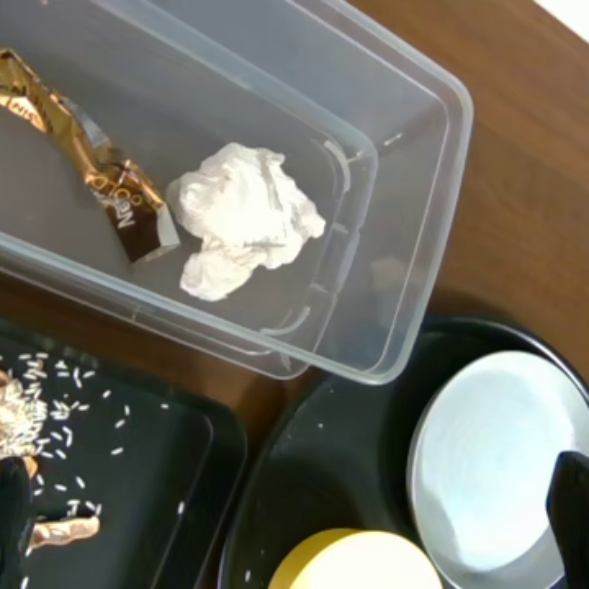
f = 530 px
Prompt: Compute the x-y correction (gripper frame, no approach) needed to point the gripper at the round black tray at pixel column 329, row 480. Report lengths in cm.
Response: Move 2.4 cm right and 20.4 cm down.

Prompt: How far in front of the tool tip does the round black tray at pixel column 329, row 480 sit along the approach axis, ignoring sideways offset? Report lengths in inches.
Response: Something like 8.0 in.

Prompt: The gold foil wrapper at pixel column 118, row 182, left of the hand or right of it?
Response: My answer: left.

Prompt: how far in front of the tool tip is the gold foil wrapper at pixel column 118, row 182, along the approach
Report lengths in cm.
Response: About 22.3 cm.

